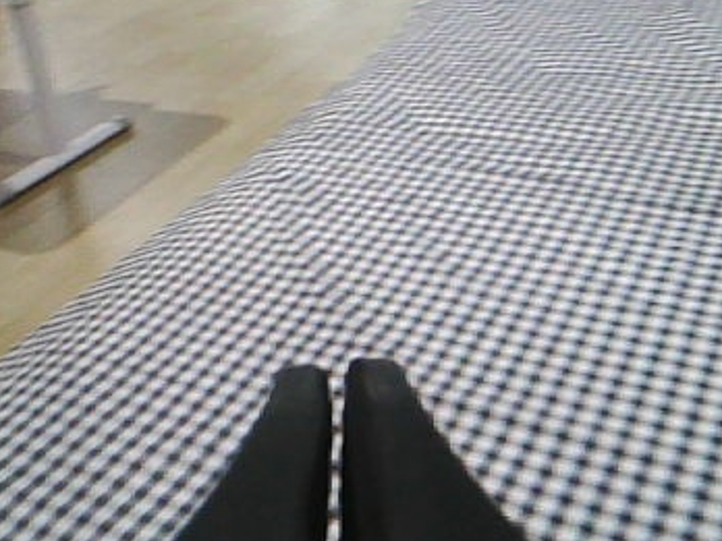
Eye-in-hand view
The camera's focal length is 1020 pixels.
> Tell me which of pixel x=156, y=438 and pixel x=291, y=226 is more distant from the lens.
pixel x=291, y=226
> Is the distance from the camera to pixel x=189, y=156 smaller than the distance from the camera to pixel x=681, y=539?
no
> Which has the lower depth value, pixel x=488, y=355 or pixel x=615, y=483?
pixel x=615, y=483
